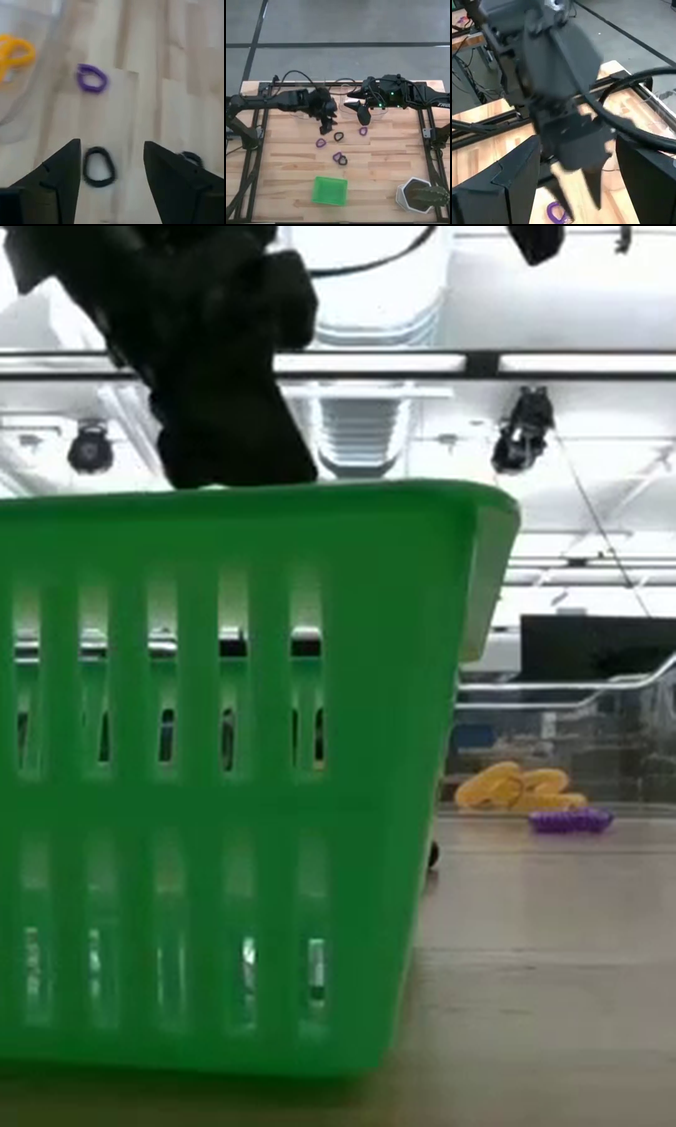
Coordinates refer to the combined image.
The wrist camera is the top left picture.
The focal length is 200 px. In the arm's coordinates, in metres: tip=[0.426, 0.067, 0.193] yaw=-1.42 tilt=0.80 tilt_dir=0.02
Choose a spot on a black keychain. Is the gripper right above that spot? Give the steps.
Black keychain: at (99, 166)
Spot straight below the gripper: (87, 185)
Offset right in the picture ≈ 0.017 m
Offset up in the picture ≈ 0.026 m
Picture right, in the arm's axes = (cos(yaw), sin(yaw)) = (cos(-1.42), sin(-1.42)) = (0.150, -0.989)
Picture up, in the arm's axes = (-sin(yaw), cos(yaw)) = (0.989, 0.150)
Move = offset right * picture right + offset up * picture up = 0.017 * (0.150, -0.989) + 0.026 * (0.989, 0.150) = (0.028, -0.013) m
New position = tip + move = (0.426, 0.067) + (0.028, -0.013) = (0.454, 0.054) m
Distance to move = sqrt(0.028^2 + (-0.013)^2) = 0.031 m
Lined up (within 0.02 m)? 0.031 >= 0.02, so no
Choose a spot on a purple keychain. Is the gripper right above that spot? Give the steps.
Purple keychain: at (92, 79)
Spot straight below the gripper: (87, 185)
Offset right in the picture ≈ 0.004 m
Offset up in the picture ≈ 0.169 m
Picture right, in the arm's axes = (cos(yaw), sin(yaw)) = (cos(-1.42), sin(-1.42)) = (0.150, -0.989)
Picture up, in the arm's axes = (-sin(yaw), cos(yaw)) = (0.989, 0.150)
Move = offset right * picture right + offset up * picture up = 0.004 * (0.150, -0.989) + 0.169 * (0.989, 0.150) = (0.168, 0.021) m
New position = tip + move = (0.426, 0.067) + (0.168, 0.021) = (0.594, 0.088) m
Distance to move = sqrt(0.168^2 + 0.021^2) = 0.169 m
Lined up (within 0.02 m)? 0.169 >= 0.02, so no
